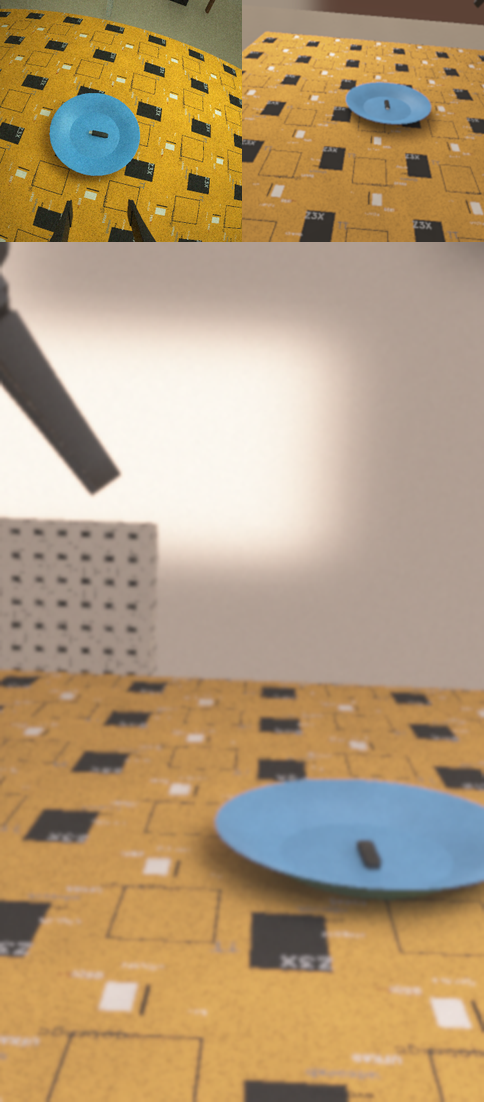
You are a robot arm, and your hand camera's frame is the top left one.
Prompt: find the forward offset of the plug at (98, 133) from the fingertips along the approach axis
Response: ~27.5 centimeters

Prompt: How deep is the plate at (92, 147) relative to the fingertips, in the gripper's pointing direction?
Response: ~26.1 centimeters

